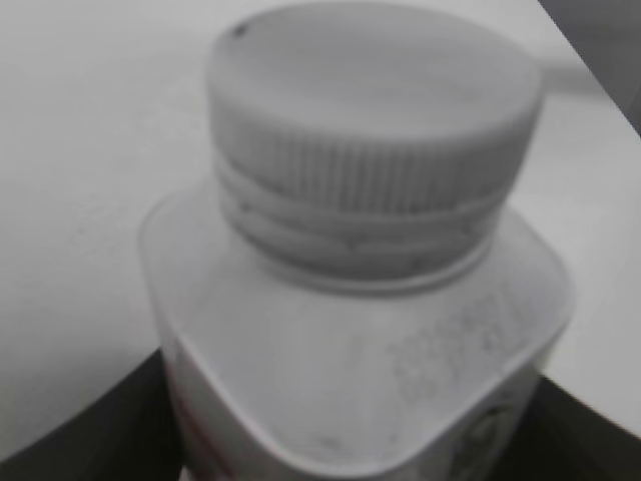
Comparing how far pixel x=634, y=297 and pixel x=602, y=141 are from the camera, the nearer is pixel x=634, y=297.
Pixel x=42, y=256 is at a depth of 179 millimeters.
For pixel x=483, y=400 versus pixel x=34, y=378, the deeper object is pixel x=34, y=378.
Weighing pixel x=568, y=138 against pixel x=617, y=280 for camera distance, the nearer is pixel x=617, y=280.
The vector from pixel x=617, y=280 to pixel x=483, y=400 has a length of 127 millimeters.
